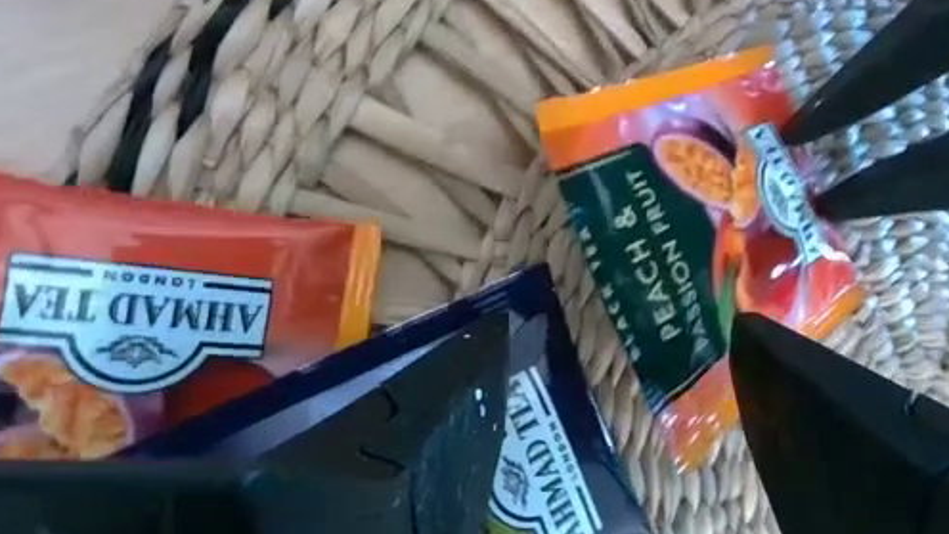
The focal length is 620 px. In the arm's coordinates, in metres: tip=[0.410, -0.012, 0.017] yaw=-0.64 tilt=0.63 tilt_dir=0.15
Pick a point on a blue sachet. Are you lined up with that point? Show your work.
Blue sachet: pixel (540, 435)
Spot straight below the gripper: (580, 335)
Offset right in the picture ≈ -0.010 m
Offset up in the picture ≈ -0.017 m
Picture right, in the arm's axes = (cos(yaw), sin(yaw)) = (cos(-0.64), sin(-0.64)) = (0.802, -0.597)
Picture up, in the arm's axes = (-sin(yaw), cos(yaw)) = (0.597, 0.802)
Move = offset right × picture right + offset up × picture up = -0.010 × (0.802, -0.597) + (-0.017) × (0.597, 0.802) = (-0.018, -0.008) m
Goal = tip + move = (0.410, -0.012) + (-0.018, -0.008) = (0.392, -0.020) m
Distance to move = √((-0.018)² + (-0.008)²) = 0.01970 m
Lined up (within 0.02 m)? 0.01970 < 0.02, so yes
